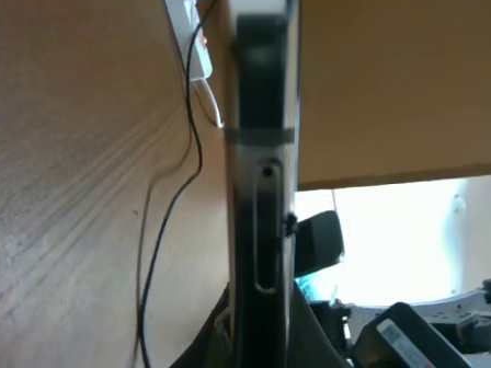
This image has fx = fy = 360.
Question: How far apart are the fingertips and the phone seen at (261, 104), in meters?
Answer: 0.060 meters

